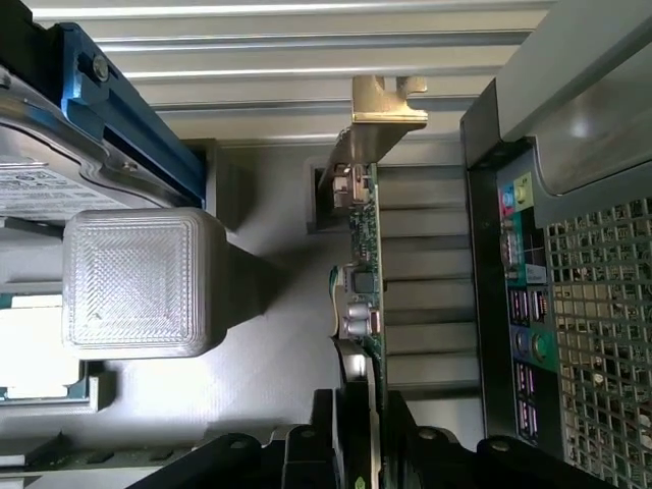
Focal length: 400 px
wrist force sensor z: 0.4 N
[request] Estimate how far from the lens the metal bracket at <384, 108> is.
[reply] 10.6cm.
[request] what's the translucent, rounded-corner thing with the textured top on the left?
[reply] a plastic container
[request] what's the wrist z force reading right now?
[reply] 0.4 N
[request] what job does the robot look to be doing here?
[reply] handling a computer expansion card
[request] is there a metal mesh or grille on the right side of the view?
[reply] yes
